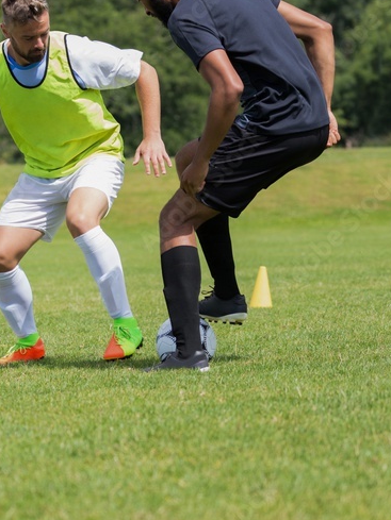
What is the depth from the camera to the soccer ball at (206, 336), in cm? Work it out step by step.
Opposite edges: (155, 341), (216, 341)
True size across the view ≈ 39.6 cm
Size in the image = 216 - 155 = 61 px
Focal length ≈ 1100 px
Distance from the camera = focal length · true size / size in the image = 1100 · 39.6 / 61 = 714.1 cm
